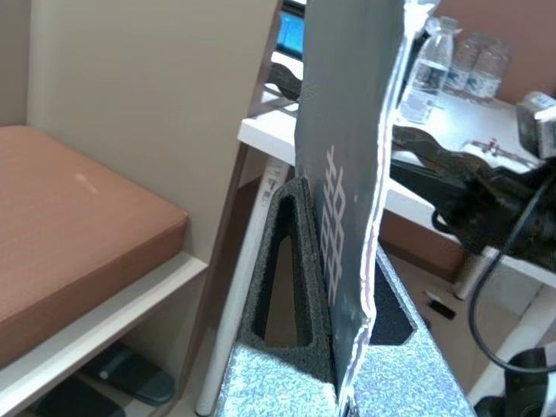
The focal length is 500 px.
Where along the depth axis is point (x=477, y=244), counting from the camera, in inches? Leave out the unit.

17.0

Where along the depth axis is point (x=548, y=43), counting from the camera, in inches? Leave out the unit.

62.7

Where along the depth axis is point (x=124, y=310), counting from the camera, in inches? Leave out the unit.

30.4

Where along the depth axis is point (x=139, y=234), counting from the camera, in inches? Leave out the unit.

31.7

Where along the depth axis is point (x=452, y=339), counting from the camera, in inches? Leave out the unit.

64.3

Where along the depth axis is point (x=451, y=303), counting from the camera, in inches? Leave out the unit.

71.7

